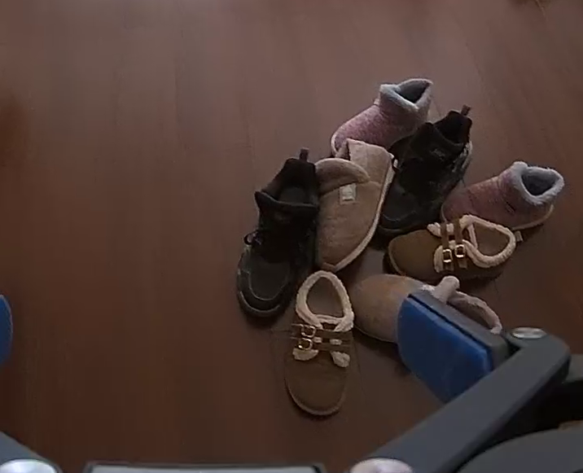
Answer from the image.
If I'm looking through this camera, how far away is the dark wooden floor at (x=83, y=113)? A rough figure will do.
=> Approximately 126 centimetres.
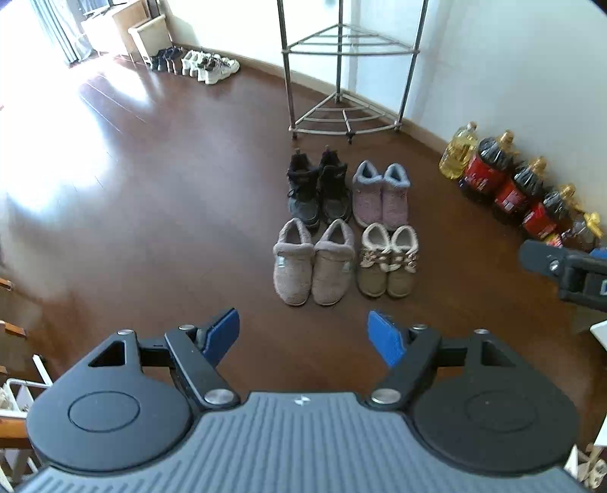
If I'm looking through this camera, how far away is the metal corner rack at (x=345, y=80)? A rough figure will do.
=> Approximately 121 centimetres.
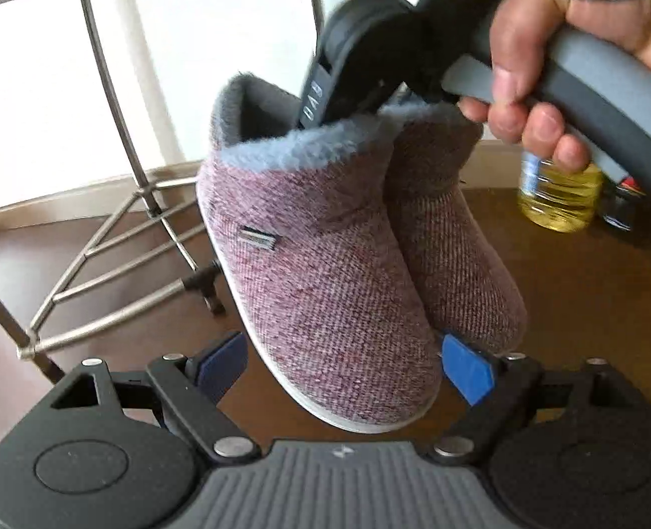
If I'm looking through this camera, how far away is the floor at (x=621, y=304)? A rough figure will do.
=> Approximately 33 centimetres.
